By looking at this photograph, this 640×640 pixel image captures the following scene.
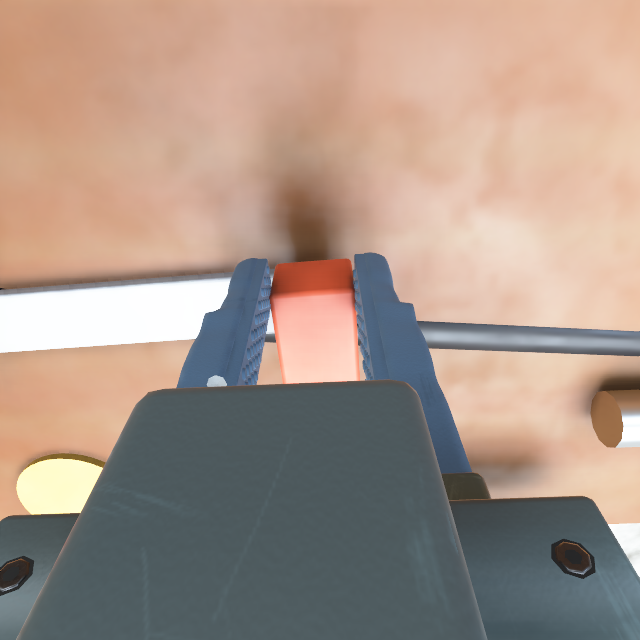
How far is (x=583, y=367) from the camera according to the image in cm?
23.1

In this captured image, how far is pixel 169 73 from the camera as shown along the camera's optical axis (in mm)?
165

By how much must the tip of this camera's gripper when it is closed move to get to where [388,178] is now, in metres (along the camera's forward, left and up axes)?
(0.016, -0.030, 0.040)

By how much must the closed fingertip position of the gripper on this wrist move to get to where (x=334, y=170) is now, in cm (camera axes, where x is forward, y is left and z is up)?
(1.5, -0.9, 4.3)

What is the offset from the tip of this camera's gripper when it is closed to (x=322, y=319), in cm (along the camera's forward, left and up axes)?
(-0.4, -0.4, -1.5)

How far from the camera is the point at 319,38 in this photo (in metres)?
0.160

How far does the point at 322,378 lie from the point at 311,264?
0.144ft

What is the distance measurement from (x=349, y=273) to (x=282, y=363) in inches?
1.64

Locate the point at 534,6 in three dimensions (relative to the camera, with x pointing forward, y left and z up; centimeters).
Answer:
(15.5, -7.1, 10.4)

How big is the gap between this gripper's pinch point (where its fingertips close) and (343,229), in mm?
37

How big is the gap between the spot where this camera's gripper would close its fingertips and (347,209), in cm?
4.0

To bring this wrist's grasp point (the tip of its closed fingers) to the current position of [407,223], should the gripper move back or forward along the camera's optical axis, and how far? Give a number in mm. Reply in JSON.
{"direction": "forward", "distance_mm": 25}

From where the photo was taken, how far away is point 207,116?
17.3 centimetres

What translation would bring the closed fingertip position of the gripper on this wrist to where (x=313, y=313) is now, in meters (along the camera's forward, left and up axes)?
(-0.005, -0.001, -0.013)

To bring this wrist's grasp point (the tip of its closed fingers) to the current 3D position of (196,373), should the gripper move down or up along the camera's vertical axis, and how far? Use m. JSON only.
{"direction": "down", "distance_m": 0.028}

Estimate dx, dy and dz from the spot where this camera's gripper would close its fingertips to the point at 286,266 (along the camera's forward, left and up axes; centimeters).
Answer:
(1.1, 1.0, 0.5)

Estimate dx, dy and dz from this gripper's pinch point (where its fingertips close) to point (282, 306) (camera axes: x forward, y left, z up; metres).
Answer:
(-0.007, 0.010, -0.011)

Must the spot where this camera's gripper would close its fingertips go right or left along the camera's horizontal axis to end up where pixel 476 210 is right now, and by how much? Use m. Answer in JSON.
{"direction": "right", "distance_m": 0.067}

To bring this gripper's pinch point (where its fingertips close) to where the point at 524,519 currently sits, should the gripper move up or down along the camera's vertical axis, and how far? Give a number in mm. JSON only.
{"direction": "down", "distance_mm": 41}

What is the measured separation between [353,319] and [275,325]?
2.8 cm
